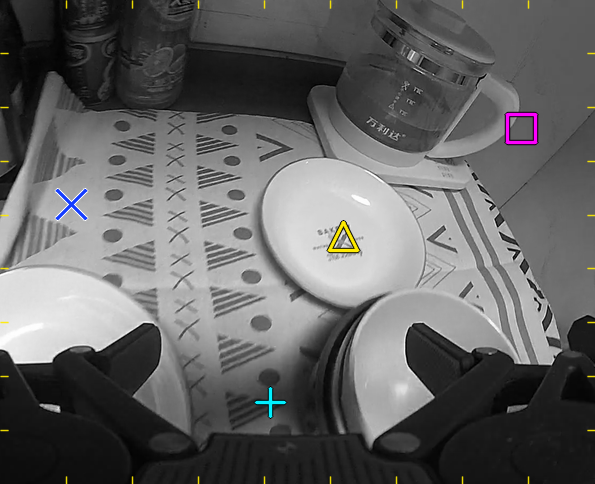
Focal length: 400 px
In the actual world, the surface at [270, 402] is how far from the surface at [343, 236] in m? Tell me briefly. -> I'd say 0.184 m.
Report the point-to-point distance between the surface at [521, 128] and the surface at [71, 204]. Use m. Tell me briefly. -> About 0.891 m, straight-line.
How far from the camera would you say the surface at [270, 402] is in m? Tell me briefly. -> 0.291 m, roughly.
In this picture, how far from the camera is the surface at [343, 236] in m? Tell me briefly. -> Close to 0.401 m.
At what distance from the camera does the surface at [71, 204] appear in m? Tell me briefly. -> I'd say 0.321 m.
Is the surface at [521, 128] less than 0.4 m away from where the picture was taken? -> No.
